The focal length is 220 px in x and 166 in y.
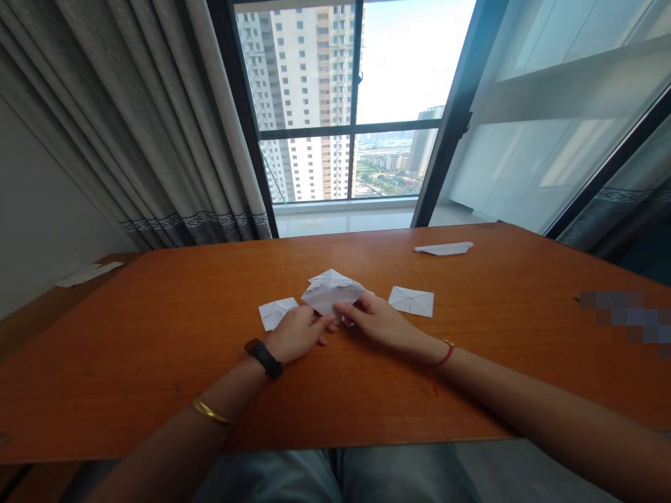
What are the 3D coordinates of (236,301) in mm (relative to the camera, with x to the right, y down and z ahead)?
(-213, 143, 442)

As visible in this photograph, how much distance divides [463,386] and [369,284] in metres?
0.250

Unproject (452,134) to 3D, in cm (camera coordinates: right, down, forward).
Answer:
(52.4, -70.5, 105.3)

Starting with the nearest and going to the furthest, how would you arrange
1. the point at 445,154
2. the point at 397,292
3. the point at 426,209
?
1. the point at 397,292
2. the point at 445,154
3. the point at 426,209

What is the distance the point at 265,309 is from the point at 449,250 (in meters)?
0.495

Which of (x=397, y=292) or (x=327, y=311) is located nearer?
(x=327, y=311)

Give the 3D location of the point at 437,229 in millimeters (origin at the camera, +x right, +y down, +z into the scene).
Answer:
(322, -91, 741)

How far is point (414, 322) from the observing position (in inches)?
15.55

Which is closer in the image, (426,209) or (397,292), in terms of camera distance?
(397,292)

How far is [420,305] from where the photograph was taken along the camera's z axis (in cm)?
41.8

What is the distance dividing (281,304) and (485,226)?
713 mm

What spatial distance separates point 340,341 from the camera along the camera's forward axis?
1.157 feet

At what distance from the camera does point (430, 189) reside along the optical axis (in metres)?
1.272

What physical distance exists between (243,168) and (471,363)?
3.107 ft

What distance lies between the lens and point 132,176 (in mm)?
758

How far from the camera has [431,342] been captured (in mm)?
280

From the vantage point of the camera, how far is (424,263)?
1.824 feet

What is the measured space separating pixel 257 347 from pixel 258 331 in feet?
0.405

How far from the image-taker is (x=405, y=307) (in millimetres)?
412

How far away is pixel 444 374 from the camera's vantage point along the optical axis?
0.270 m

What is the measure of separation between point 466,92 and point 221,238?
138.8 cm

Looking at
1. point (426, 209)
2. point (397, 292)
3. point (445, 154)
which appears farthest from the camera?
point (426, 209)
